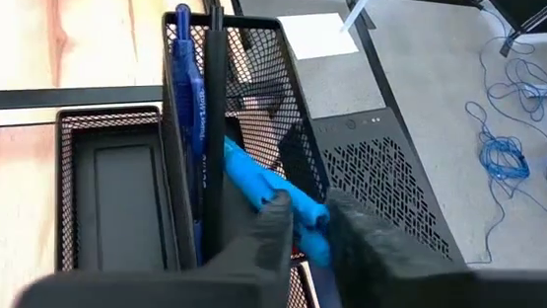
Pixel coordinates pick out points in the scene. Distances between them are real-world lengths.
- How far is point <316, 111> from point <405, 169>?
- 0.75 m
- Depth of point <376, 93> from the viewer?
- 1.49 m
- Work out whether point <407, 212> or point <305, 34> is the more distant one.
- point <305, 34>
- Quick one: depth of point <405, 169>?
- 0.64 m
- What's the range from the camera to point <316, 111>?
- 1.35 m
- What's the depth of point <469, 150> in this frame?
- 1.50 m
- Distance from camera to point <522, 107>: does it exceed 2.6 m? Return a boolean.
- false
